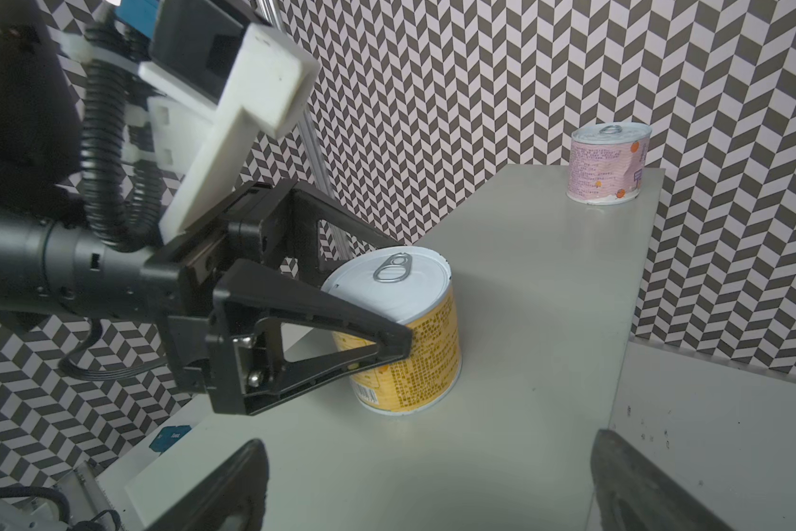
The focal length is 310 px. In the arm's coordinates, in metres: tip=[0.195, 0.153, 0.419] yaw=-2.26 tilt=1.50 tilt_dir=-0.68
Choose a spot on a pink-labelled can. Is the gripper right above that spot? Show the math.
Pink-labelled can: pixel (609, 147)
Spot straight below the gripper: below the picture
Offset right in the picture ≈ 0.195 m
Offset up in the picture ≈ 0.259 m
Picture right, in the arm's axes = (cos(yaw), sin(yaw)) = (cos(-2.26), sin(-2.26)) = (-0.636, -0.772)
Picture up, in the arm's axes = (-sin(yaw), cos(yaw)) = (0.772, -0.636)
Move = offset right × picture right + offset up × picture up = 0.195 × (-0.636, -0.772) + 0.259 × (0.772, -0.636) = (0.076, -0.315) m
New position = tip + move = (0.195, 0.153) + (0.076, -0.315) = (0.271, -0.162) m
Distance to move = √(0.076² + (-0.315)²) = 0.324 m
Lined up (within 0.02 m)? 0.324 ≥ 0.02, so no
